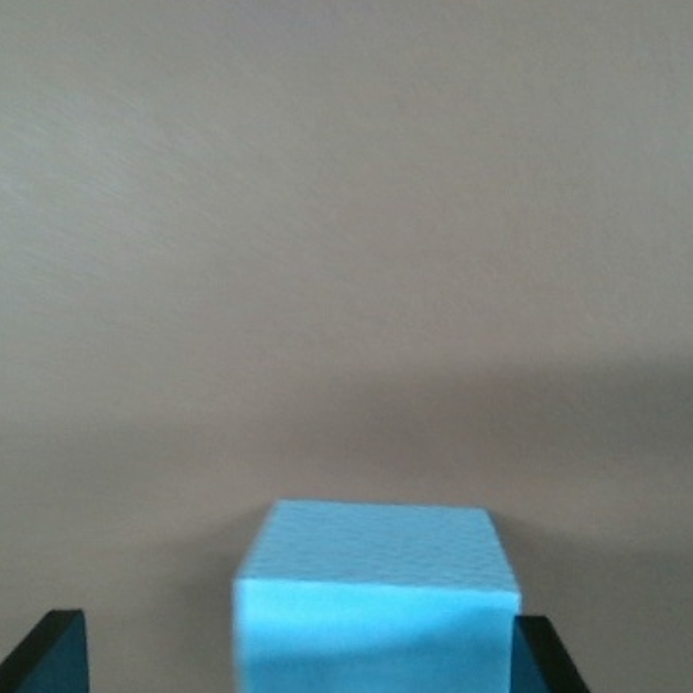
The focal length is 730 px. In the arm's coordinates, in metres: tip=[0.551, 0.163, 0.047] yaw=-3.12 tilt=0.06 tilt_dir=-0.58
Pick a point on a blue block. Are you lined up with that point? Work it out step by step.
Blue block: at (376, 609)
Spot straight below the gripper: (306, 631)
Gap right in the image ≈ 0.016 m
Gap up in the image ≈ 0.011 m
Image right, in the arm's axes = (cos(yaw), sin(yaw)) = (cos(-3.12), sin(-3.12)) = (-1.000, -0.022)
Image up, in the arm's axes = (-sin(yaw), cos(yaw)) = (0.022, -1.000)
Move = gap right · image right + gap up · image up = 0.016 · (-1.000, -0.022) + 0.011 · (0.022, -1.000) = (-0.016, -0.011) m
Goal = tip + move = (0.551, 0.163) + (-0.016, -0.011) = (0.535, 0.152) m
Length of the move = √((-0.016)² + (-0.011)²) = 0.019 m
Lined up (within 0.02 m)? 0.019 < 0.02, so yes
